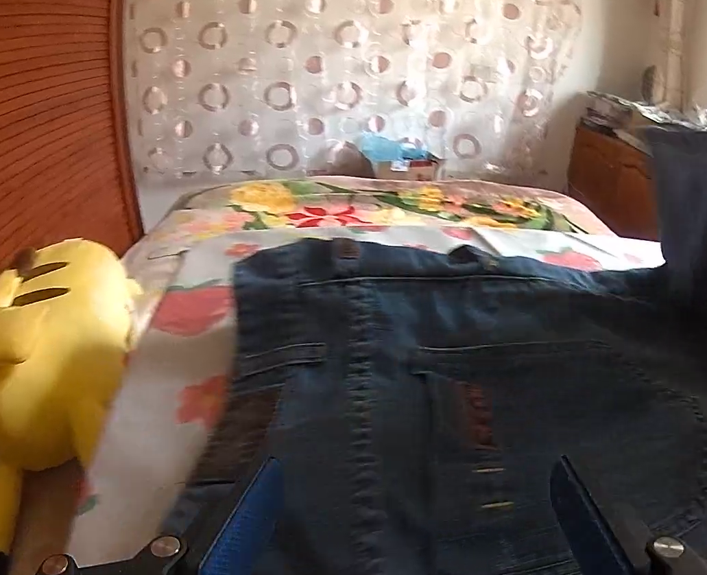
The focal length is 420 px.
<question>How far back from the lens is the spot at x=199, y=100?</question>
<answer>roughly 1.85m</answer>
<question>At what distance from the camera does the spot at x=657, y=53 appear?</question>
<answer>roughly 1.58m</answer>
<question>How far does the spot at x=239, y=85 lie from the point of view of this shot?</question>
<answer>roughly 1.85m</answer>
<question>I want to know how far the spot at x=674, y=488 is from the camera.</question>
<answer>roughly 0.15m</answer>
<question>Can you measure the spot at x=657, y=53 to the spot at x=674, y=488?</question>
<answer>roughly 2.43m</answer>
